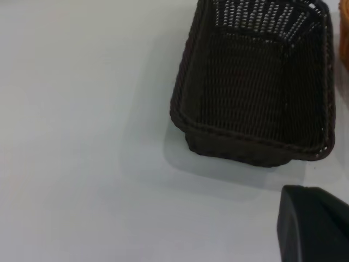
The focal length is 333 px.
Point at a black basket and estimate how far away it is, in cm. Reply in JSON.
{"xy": [256, 82], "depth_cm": 57.3}
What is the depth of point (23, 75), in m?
0.58
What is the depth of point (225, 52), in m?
0.60
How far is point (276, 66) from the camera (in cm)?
59.5
